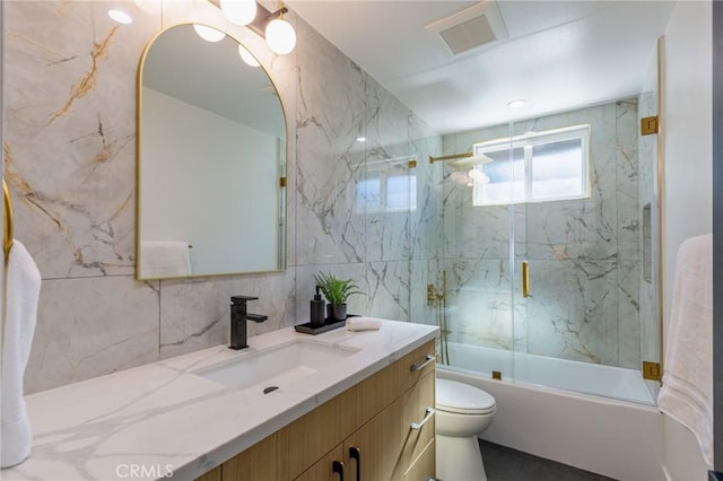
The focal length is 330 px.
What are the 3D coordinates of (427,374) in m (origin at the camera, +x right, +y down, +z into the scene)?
(0.30, 0.61, 1.53)

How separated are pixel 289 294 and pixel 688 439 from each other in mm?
1847

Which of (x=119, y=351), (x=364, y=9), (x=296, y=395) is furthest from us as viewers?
(x=364, y=9)

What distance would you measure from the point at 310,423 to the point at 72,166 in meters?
0.93

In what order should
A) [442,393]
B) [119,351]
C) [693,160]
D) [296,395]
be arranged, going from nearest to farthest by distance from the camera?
[296,395] → [119,351] → [693,160] → [442,393]

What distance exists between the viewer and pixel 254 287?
1401 mm

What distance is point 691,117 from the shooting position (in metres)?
1.40

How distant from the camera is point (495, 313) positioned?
3084mm

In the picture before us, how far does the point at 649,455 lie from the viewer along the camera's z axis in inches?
73.3

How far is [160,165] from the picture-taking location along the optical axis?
1.10 m

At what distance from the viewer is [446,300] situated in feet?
10.7

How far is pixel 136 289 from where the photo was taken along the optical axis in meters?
1.02

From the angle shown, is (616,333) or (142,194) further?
(616,333)

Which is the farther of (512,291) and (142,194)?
(512,291)

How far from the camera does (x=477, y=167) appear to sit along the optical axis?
3.23m

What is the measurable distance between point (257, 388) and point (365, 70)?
1983mm

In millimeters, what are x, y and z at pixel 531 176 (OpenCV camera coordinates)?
(1547, -581, 3025)

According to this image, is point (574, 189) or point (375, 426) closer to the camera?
point (375, 426)

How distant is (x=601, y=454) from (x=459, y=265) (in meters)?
1.73

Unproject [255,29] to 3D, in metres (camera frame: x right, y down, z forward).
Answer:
(-0.45, -0.90, 1.42)

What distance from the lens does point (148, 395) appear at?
83 cm

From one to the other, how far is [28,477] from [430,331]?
1.29 meters

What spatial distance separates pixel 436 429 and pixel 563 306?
1.78 metres
